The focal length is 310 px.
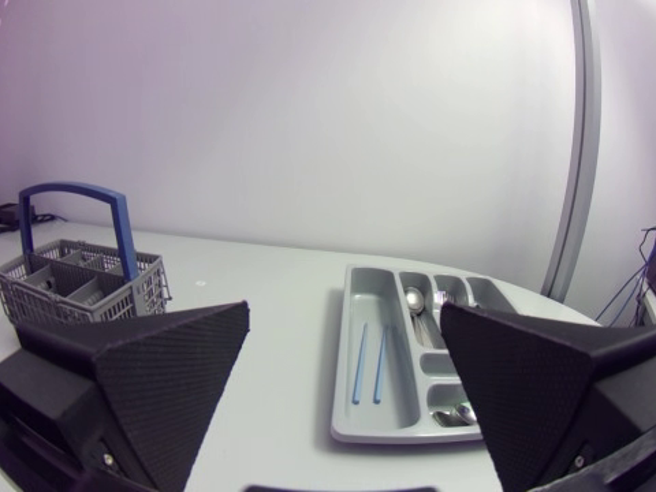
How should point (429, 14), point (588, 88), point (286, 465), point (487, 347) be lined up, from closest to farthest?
point (487, 347), point (286, 465), point (588, 88), point (429, 14)

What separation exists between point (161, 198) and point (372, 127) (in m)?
0.61

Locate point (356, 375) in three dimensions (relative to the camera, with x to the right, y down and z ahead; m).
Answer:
(0.032, 0.159, 0.357)

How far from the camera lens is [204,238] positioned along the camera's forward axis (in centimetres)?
82.9

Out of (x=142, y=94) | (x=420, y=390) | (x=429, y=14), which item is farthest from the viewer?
(x=142, y=94)

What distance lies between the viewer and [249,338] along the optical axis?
0.41 metres

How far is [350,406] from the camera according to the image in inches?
12.05

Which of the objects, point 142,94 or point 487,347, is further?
point 142,94

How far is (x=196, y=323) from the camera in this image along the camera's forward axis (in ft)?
0.23

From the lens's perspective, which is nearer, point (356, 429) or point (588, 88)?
point (356, 429)

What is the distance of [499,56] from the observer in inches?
25.08

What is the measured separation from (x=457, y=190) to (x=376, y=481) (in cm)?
72.4

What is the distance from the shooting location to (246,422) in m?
0.27

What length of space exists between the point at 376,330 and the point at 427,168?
0.47 m

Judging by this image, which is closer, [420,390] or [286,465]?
[286,465]

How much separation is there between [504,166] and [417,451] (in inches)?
30.00

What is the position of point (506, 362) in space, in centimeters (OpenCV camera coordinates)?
(4.2, 2.8, 6.1)

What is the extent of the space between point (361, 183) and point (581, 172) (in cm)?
54.3

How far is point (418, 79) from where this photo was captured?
2.223 ft

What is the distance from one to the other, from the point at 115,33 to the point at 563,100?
1.40 meters

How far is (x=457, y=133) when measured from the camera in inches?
28.26

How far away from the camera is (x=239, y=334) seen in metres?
0.09

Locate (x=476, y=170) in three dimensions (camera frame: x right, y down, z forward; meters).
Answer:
(0.395, -0.201, 0.747)
